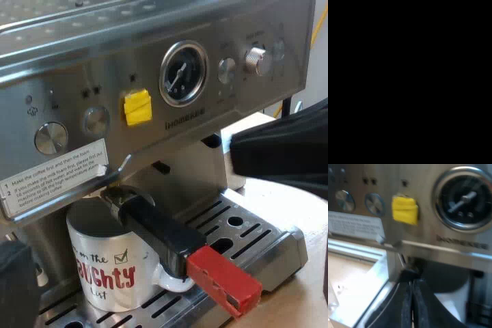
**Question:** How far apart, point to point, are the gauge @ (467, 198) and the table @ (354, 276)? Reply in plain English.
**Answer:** distance from the gauge @ (467, 198) to the table @ (354, 276) is roughly 42.1 centimeters

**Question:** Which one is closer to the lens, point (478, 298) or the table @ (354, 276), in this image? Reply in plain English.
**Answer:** Between point (478, 298) and the table @ (354, 276), the one that comes first in depth is point (478, 298).

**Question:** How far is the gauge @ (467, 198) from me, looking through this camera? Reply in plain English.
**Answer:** In this image, the depth of the gauge @ (467, 198) is roughly 14.7 centimeters.

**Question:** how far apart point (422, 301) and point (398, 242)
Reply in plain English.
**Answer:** As the crow flies, point (422, 301) to point (398, 242) is 10.5 centimeters.

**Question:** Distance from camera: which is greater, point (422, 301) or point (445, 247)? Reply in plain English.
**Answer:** Measured from the camera, the farther of point (422, 301) and point (445, 247) is point (445, 247).

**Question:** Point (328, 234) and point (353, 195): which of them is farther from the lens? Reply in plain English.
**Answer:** Checking point (328, 234) against point (353, 195), the farther from the camera turns out to be point (328, 234).

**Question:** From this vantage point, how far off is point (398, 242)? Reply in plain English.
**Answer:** Looking through the camera, point (398, 242) is about 19.1 centimeters away.

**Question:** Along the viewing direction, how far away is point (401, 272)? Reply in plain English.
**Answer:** The camera is separated from point (401, 272) by 21.9 centimeters.

